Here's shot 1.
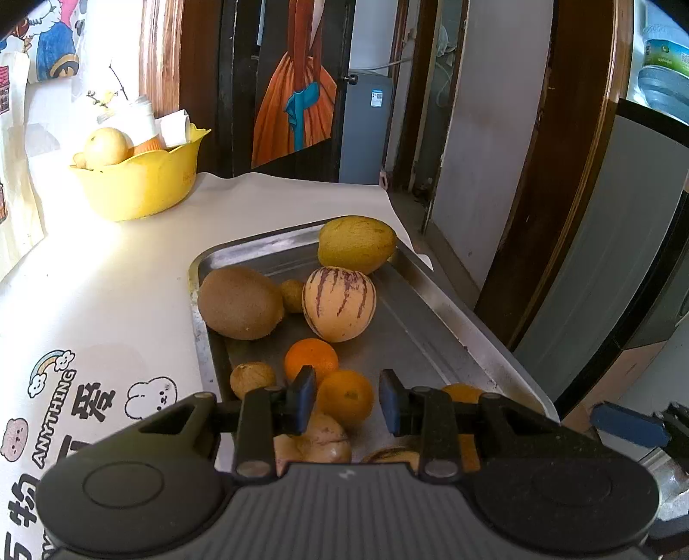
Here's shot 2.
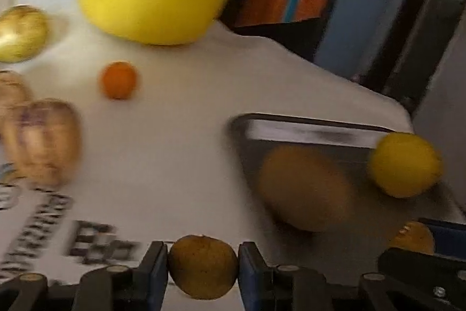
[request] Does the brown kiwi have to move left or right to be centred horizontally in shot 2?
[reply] Left.
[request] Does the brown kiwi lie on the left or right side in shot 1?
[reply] Left.
